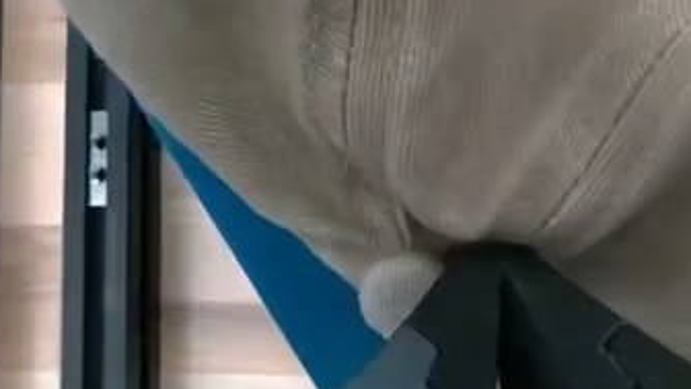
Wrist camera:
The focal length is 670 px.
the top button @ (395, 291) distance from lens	105 millimeters
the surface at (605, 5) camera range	99 millimeters
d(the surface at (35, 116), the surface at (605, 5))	192 millimeters
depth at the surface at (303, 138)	106 millimeters
